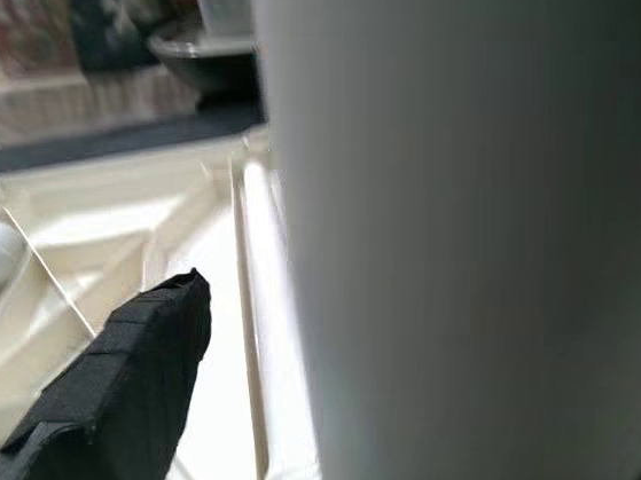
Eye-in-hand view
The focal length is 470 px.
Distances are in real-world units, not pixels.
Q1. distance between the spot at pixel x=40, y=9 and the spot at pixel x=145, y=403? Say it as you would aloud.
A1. One hundred three centimetres.

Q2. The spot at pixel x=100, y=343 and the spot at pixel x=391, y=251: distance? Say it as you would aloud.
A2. Five centimetres.

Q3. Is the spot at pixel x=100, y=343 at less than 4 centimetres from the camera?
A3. No.

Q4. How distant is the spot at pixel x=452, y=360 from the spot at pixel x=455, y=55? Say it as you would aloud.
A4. Three centimetres.

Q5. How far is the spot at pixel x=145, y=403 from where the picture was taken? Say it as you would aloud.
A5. Seven centimetres.

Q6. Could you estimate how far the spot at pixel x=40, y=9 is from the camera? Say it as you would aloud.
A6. Eighty-six centimetres.

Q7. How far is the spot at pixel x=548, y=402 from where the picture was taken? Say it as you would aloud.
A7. Five centimetres.

